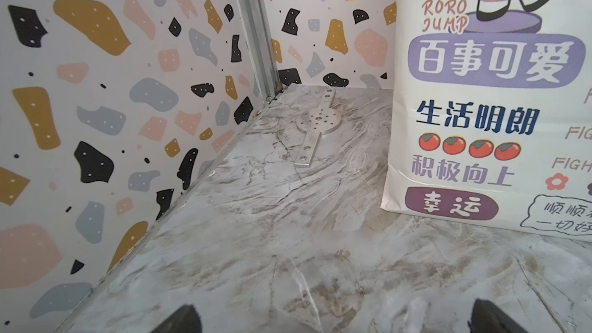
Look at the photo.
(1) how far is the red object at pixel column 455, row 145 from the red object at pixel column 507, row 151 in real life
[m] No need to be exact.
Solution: approx. 0.03 meters
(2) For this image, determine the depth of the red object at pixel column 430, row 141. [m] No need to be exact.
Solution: approx. 0.21 meters
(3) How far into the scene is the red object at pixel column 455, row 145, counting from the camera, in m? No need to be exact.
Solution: approx. 0.20 meters
